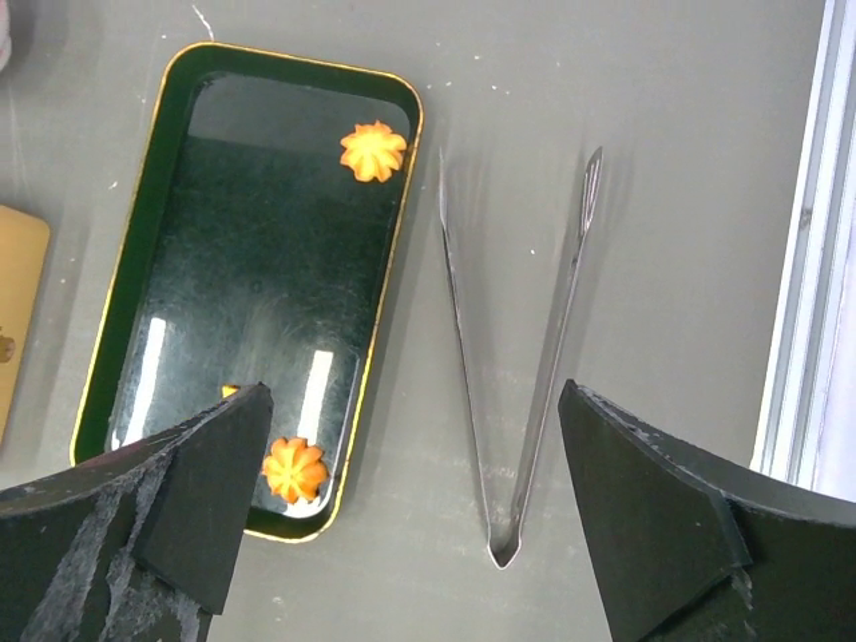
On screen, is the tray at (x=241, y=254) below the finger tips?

no

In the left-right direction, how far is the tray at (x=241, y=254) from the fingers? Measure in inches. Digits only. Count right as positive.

-4.9

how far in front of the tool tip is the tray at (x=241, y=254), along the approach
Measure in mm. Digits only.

192

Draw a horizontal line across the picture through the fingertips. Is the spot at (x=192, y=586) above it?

no

